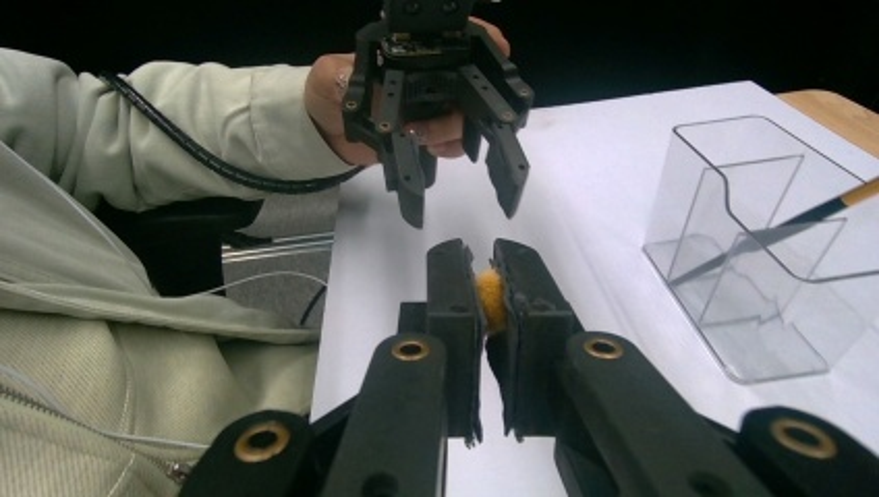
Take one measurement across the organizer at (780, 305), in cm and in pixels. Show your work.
True size ~ 16.3 cm
Edges: (760, 117), (760, 379)
Apparent size = 379 - 117 = 262 px
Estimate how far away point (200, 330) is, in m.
0.33
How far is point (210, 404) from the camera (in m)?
0.29
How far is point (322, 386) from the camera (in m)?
0.28
